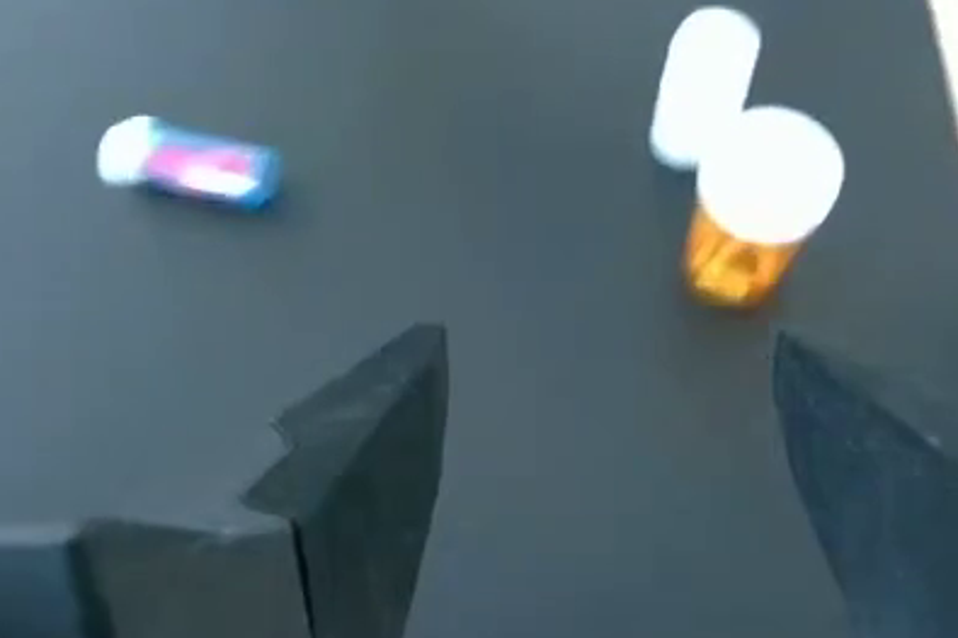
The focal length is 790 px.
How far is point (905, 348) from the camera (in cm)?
30.0
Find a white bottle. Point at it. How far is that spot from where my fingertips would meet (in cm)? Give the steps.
Where the fingertips would meet: pixel (615, 358), depth ≈ 11.0 cm
White bottle: pixel (716, 42), depth ≈ 29.5 cm
Ahead = object depth - fingertip depth = 29.5 - 11.0 = 18.5 cm
Right of the fingertips ≈ 5.5 cm
Down from the fingertips ≈ -8.6 cm
Straight-line distance = √(ahead² + right² + down²) = √(18.5² + 5.5² + (-8.6)²) = 21.1 cm
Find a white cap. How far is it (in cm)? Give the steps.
Pixel: (770, 168)
Edge pixels: (715, 139), (828, 214)
Apparent size = √((828 - 715)² + (214 - 139)²) = 136 px
Physical size ≈ 4.4 cm
Distance from the camera = focal length · physical size / apparent size = 790 · 4.4 / 136 = 25.6 cm
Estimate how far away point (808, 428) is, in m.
0.09
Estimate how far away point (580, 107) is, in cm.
35.7
